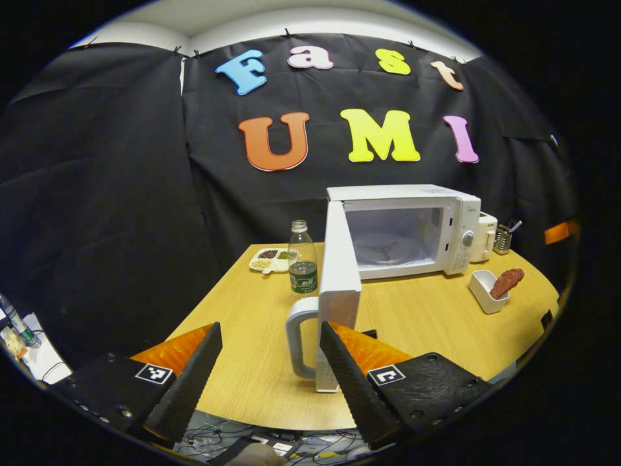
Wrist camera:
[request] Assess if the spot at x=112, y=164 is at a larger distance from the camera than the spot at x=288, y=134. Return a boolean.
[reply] False
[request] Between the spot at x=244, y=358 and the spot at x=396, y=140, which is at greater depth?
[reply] spot at x=396, y=140
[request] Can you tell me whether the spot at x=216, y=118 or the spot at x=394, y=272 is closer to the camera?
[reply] spot at x=394, y=272
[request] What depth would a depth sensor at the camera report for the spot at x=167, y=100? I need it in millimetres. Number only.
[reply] 557
